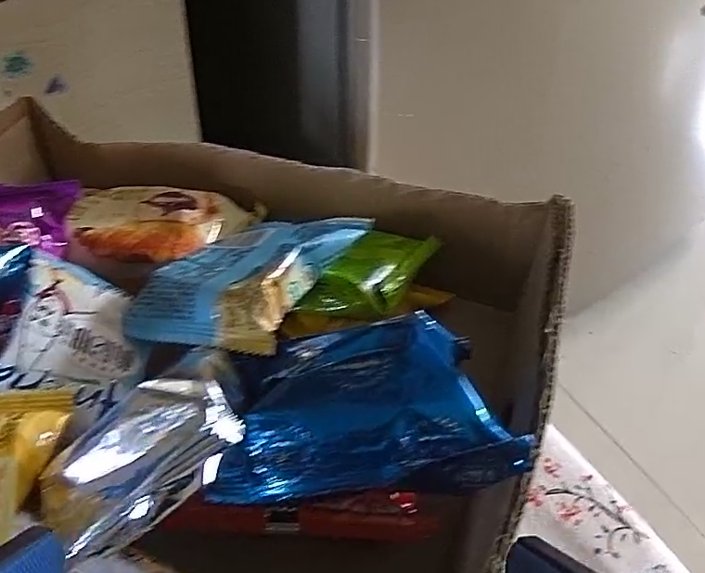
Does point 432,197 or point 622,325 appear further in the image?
point 622,325

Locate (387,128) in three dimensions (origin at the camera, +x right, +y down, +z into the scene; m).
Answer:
(0.022, -0.095, 0.405)

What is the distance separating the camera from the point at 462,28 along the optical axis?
0.38 metres

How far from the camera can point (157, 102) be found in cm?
41.2

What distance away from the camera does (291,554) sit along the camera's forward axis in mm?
231

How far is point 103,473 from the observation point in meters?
0.18

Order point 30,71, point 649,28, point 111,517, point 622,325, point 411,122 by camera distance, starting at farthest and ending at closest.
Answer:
point 622,325, point 649,28, point 411,122, point 30,71, point 111,517

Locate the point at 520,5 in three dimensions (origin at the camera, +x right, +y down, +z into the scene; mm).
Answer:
(106, -176, 395)

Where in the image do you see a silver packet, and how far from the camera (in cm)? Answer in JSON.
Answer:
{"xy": [141, 467], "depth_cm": 17.1}

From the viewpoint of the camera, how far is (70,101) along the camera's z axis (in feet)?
1.23

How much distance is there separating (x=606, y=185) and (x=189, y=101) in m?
0.37

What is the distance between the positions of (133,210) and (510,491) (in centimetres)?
21.8

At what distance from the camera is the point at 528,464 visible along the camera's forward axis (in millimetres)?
188

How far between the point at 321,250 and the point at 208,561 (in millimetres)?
123

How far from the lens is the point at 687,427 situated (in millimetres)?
644

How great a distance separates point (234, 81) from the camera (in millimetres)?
501

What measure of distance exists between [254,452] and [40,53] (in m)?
0.28

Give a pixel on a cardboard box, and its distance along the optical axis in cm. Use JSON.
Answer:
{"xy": [536, 336], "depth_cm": 23.2}

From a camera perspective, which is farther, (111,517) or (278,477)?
(278,477)
